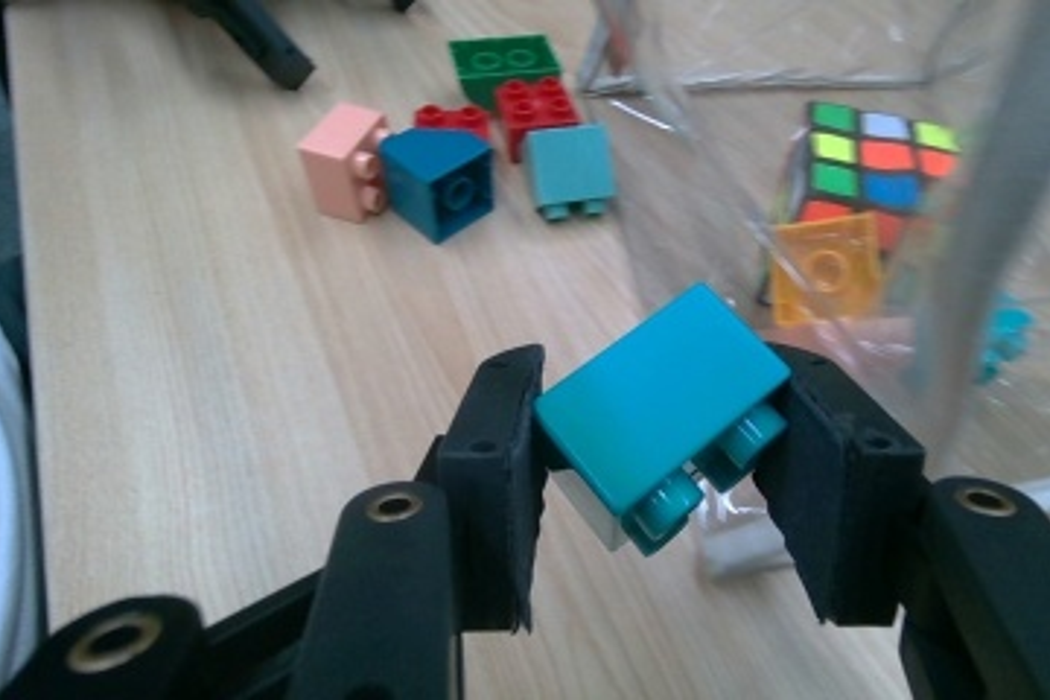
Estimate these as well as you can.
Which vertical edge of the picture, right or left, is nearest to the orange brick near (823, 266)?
Right
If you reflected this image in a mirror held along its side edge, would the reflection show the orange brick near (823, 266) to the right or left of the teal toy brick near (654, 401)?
Left
